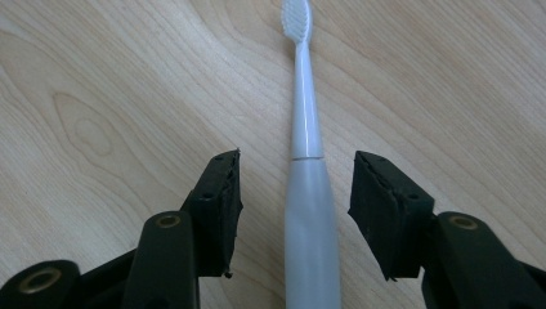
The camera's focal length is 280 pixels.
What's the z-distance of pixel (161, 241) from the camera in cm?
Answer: 6.2
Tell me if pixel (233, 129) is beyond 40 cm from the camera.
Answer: No
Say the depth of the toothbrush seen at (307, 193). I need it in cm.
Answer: 12.5
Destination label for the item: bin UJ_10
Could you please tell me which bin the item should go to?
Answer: The item should go to bin UJ_10.
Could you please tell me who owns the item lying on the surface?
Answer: I'm sorry, but I can't tell who owns it from the photo.
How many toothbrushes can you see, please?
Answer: Just one.
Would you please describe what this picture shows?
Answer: A white toothbrush with a thick handle lies on a light wood-grain surface, between the black fingers of a gripper.
